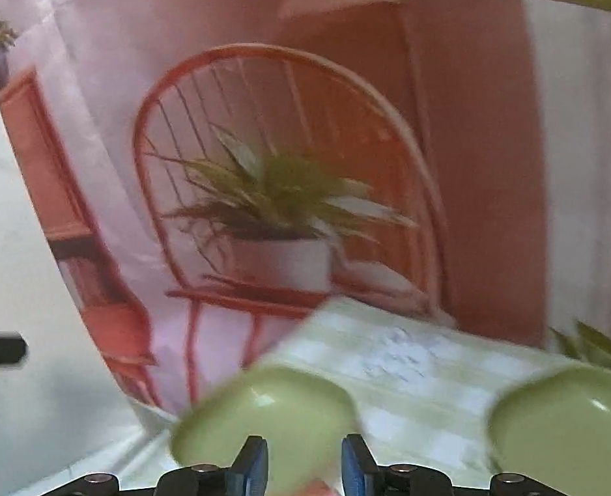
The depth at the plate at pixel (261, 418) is 43.7 centimetres.
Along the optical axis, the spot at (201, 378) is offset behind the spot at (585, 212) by 38.5 centimetres.
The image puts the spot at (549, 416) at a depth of 35.5 centimetres.
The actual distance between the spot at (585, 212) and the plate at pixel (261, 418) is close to 36.2 centimetres.
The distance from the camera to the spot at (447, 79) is 40.3 centimetres.
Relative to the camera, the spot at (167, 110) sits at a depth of 57.7 centimetres.
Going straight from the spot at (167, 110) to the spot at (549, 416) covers 53.7 centimetres.
